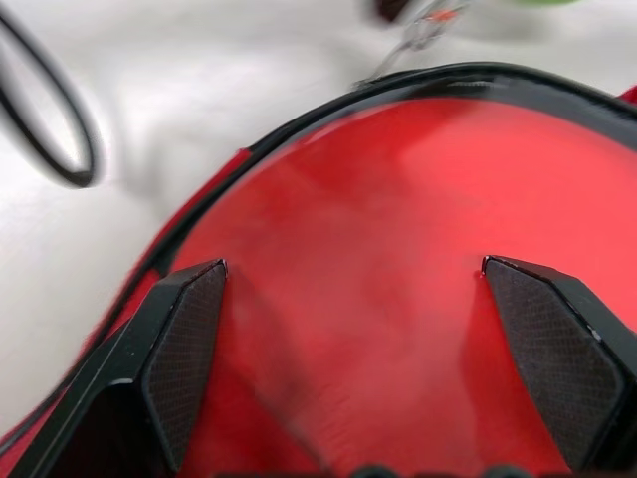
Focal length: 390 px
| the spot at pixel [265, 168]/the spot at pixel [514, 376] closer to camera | spot at pixel [514, 376] |
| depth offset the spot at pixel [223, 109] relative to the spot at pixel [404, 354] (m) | 0.068 |
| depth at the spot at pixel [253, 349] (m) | 0.094 |
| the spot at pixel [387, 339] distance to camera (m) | 0.096 |
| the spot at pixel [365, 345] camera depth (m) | 0.095 |
